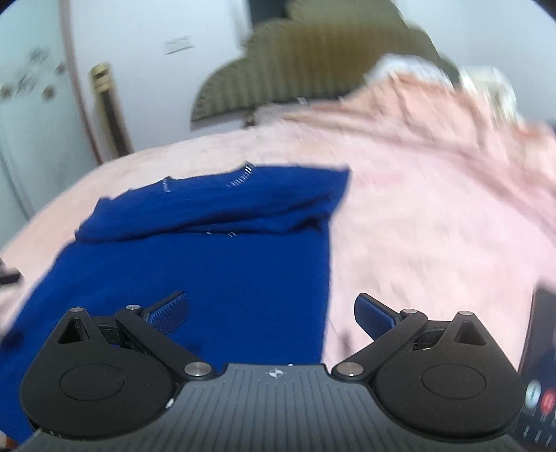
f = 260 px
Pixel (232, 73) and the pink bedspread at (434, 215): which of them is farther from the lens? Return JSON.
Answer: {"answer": "pixel (232, 73)"}
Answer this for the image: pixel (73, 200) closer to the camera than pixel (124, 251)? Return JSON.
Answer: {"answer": false}
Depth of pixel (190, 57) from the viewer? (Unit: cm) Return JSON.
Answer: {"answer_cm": 126.0}
